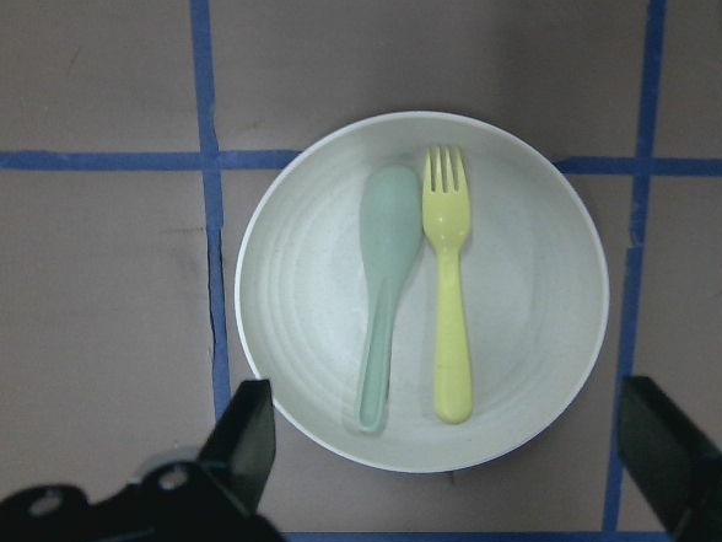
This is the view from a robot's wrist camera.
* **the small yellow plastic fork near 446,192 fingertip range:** 6.5 inches
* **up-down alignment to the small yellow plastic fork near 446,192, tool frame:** up by 1.5 inches
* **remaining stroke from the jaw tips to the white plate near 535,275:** 7.1 inches
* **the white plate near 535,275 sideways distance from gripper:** right by 2.5 inches
